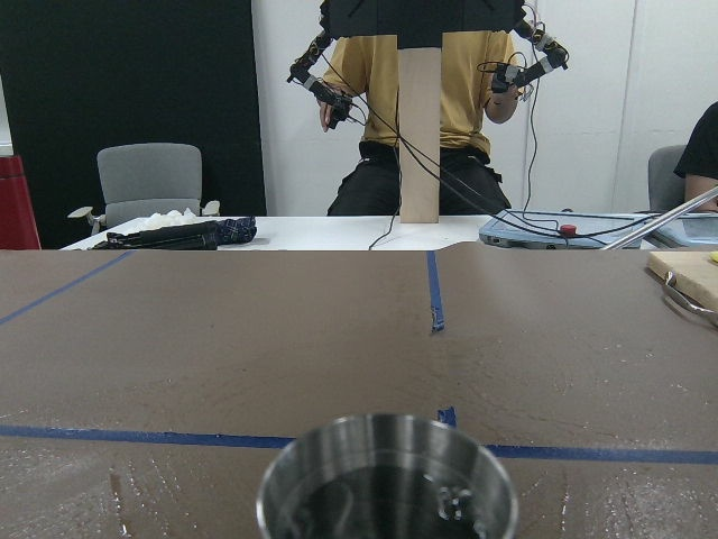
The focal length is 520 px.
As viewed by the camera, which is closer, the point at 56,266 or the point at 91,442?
the point at 91,442

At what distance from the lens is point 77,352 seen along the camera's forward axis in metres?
0.422

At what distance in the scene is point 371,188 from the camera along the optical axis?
4.891 ft

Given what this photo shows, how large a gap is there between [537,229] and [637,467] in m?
0.822

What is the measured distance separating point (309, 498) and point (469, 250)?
562mm

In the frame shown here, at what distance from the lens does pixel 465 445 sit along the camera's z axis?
0.156 meters

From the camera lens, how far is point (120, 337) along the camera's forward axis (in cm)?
44.6

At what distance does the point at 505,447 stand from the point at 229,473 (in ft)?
0.495

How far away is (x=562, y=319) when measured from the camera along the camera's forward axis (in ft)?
1.486

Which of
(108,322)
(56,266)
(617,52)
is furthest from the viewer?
(617,52)

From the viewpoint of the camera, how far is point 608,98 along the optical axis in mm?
2349

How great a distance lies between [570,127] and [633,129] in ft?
0.928

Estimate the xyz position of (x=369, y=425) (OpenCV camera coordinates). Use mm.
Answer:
(3, 38, 131)

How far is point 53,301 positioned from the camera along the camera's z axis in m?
0.535

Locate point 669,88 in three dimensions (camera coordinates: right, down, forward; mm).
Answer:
(1380, -822, 2317)

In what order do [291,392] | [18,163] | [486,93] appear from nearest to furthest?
[291,392] < [18,163] < [486,93]

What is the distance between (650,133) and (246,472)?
2.631 meters

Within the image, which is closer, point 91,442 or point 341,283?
point 91,442

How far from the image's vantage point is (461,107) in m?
1.599

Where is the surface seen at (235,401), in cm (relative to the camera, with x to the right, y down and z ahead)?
(-8.2, 8.5, 34.4)

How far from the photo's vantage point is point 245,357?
1.320ft

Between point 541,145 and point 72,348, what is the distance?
2.372m

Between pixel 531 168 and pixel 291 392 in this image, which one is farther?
pixel 531 168
